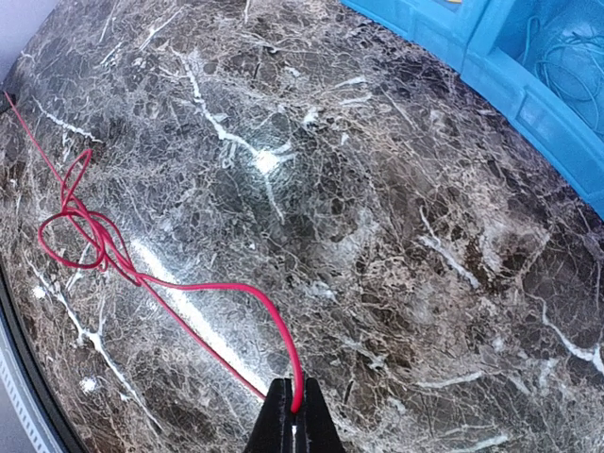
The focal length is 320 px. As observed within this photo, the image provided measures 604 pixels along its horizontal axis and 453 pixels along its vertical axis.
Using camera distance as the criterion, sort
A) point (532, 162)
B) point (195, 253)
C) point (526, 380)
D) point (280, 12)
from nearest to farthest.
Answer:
point (526, 380) < point (532, 162) < point (195, 253) < point (280, 12)

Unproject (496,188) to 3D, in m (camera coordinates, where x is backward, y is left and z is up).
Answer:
(-0.177, -0.129, 0.025)

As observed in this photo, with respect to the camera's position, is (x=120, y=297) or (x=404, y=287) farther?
(x=120, y=297)

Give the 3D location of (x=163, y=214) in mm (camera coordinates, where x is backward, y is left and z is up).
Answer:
(-244, 103, 10)

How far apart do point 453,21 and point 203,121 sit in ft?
0.651

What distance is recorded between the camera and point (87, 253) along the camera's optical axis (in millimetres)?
266

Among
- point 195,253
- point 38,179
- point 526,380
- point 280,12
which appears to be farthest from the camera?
point 38,179

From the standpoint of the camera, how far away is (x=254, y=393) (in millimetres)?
198

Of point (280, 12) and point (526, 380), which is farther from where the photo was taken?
point (280, 12)

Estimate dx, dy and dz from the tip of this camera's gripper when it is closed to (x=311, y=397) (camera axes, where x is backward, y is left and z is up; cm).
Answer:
(1.5, -0.5, 0.6)

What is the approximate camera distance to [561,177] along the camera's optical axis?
0.536ft

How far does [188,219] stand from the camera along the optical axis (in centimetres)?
23.6

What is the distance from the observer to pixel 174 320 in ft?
0.739

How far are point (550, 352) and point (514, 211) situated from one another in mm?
94

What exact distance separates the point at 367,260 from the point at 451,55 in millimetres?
138

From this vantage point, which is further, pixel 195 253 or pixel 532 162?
pixel 195 253

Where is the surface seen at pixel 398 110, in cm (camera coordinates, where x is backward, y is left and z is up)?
(-20.4, -7.2, 8.0)

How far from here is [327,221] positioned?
205 mm

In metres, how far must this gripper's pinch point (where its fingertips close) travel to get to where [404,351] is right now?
0.109

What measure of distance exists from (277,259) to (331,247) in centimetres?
3.6

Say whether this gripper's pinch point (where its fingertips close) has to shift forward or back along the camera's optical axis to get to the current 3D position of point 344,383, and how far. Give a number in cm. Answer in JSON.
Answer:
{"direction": "forward", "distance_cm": 9.0}

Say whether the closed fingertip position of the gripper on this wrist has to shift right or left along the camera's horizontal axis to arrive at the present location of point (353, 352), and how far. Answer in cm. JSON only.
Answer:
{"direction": "right", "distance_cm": 3.6}

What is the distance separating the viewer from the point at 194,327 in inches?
8.63

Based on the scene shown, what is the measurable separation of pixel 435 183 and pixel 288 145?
103 mm

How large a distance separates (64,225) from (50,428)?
24.2 centimetres

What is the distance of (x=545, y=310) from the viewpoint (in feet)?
0.506

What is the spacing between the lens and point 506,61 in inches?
5.23
